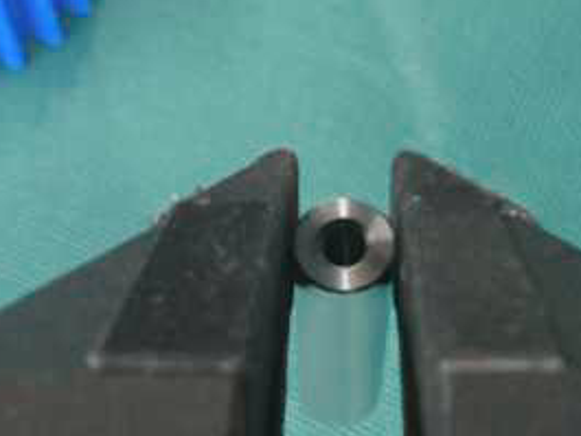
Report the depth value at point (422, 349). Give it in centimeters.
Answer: The camera is 11.4 centimeters from point (422, 349).
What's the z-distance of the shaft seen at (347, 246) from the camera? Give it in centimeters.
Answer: I'd estimate 14.6 centimeters.
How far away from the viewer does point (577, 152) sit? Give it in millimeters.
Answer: It's about 285 millimeters away.
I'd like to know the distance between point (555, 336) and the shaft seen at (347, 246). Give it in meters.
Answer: 0.047 meters or so.
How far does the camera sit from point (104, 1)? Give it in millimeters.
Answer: 306 millimeters.
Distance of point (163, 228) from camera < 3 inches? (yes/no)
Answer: No
